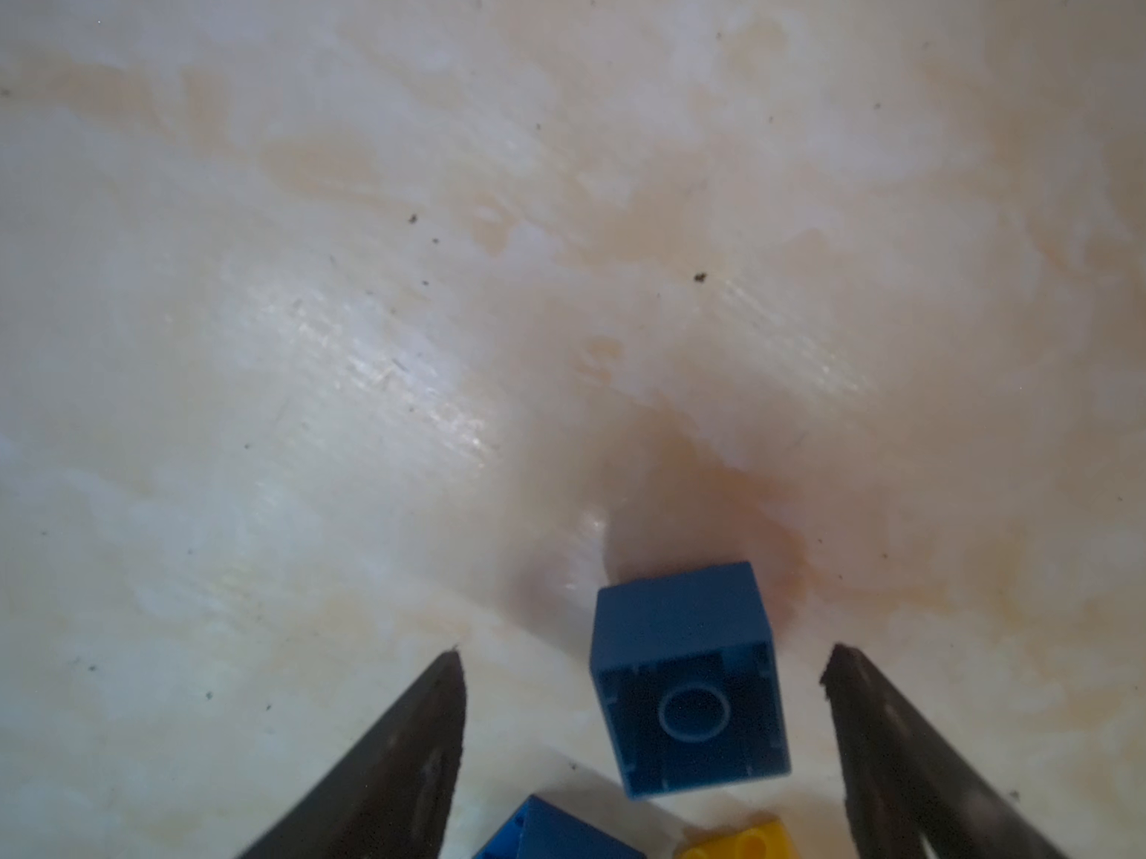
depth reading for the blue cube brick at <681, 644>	0.09 m.
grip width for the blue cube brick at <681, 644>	0.03 m.
